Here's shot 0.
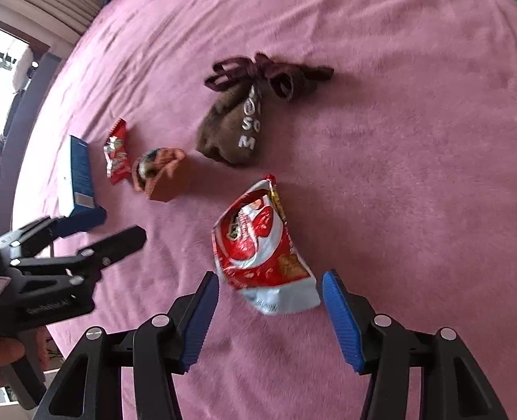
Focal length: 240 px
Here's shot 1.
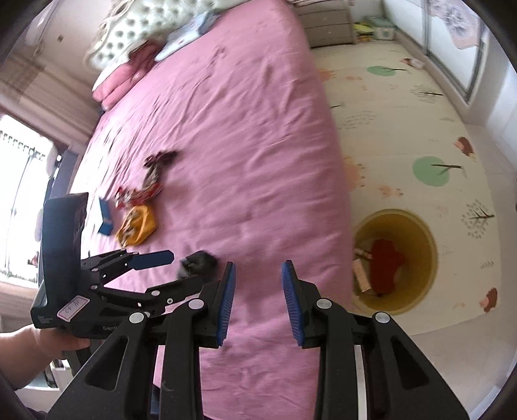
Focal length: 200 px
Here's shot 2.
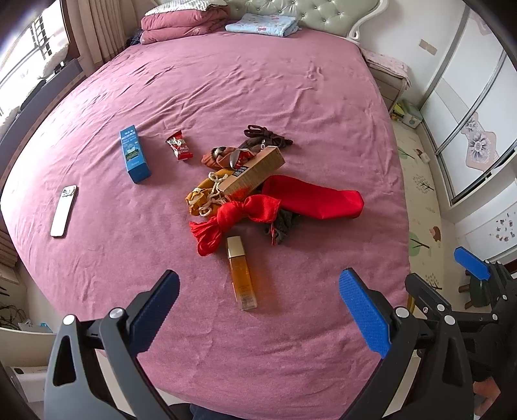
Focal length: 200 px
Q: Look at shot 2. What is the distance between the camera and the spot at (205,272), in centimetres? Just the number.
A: 31.9
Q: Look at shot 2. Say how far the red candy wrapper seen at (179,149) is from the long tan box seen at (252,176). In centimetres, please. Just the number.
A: 19.7
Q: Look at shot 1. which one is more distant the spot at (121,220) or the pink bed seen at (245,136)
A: spot at (121,220)
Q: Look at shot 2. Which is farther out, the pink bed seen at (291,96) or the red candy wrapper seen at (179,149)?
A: pink bed
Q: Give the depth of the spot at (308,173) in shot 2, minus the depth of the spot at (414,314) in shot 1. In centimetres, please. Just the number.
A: -9.8
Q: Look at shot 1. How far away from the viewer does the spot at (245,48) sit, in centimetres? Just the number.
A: 50.7
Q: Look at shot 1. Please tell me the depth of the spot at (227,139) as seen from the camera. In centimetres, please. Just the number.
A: 38.8
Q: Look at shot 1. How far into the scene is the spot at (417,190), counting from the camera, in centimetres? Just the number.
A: 62.2
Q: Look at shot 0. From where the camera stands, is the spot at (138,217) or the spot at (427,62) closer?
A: spot at (427,62)
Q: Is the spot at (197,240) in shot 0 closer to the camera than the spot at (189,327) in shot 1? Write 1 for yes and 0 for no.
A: 0
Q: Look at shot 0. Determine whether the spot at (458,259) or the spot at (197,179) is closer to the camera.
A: spot at (458,259)
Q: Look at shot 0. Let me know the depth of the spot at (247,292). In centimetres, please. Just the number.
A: 14.6
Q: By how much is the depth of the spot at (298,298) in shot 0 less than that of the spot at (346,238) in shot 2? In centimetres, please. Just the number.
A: 22.6
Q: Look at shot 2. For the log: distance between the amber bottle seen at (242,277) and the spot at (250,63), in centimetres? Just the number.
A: 81.0
